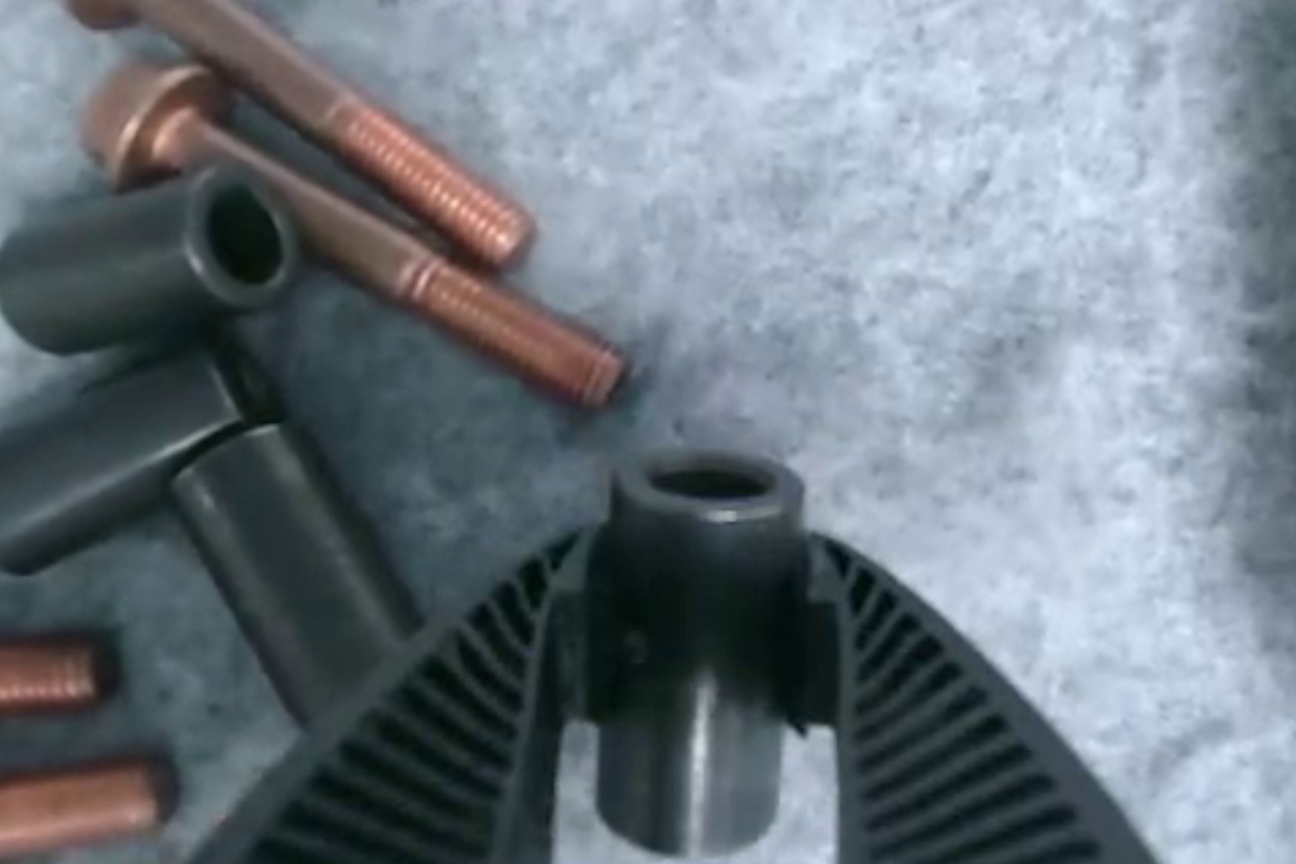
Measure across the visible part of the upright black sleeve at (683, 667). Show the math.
True span ≈ 3.9 cm
Opposite edges: (660, 852), (710, 453)
Span in pixels = √((710 - 660)² + (852 - 453)²) = 402 px
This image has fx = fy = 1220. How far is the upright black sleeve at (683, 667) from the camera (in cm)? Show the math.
Depth = focal length · true span / span in pixels = 1220 · 3.9 / 402 = 11.8 cm
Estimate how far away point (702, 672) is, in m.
0.115
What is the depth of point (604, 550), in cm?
12.1
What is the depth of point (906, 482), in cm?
15.1
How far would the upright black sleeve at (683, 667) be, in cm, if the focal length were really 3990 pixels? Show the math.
Depth = focal length · true span / span in pixels = 3990 · 3.9 / 402 = 38.7 cm
